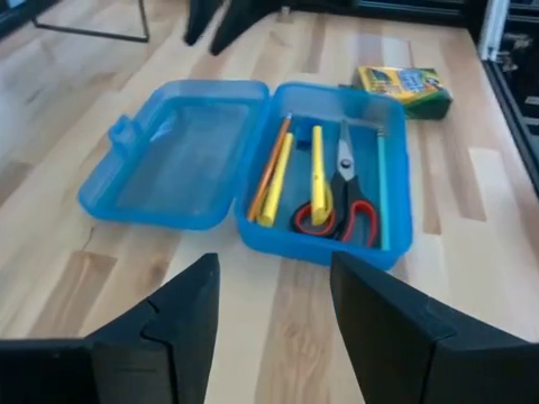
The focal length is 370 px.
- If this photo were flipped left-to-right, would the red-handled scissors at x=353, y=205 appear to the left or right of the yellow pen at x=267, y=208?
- left
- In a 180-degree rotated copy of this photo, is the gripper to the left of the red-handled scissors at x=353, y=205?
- no
